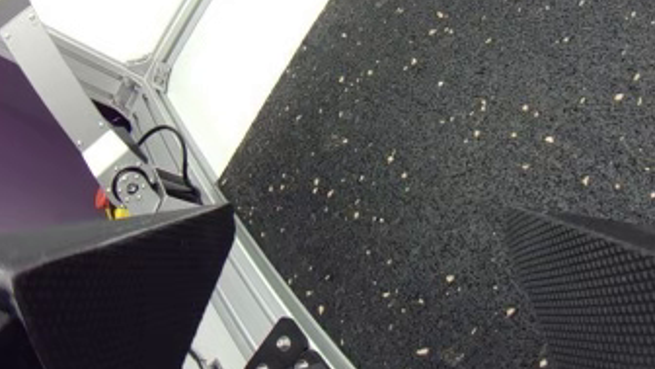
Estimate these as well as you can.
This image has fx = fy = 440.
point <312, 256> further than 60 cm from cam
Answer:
no
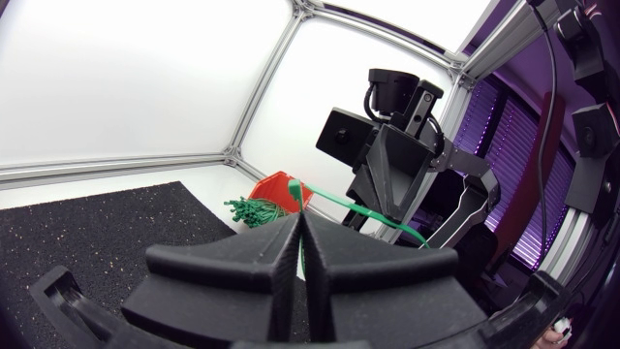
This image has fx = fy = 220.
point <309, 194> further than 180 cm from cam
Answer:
no
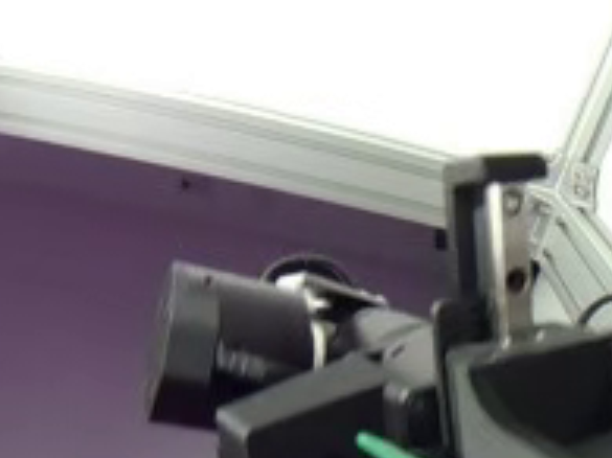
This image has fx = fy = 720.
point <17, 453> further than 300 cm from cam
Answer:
no
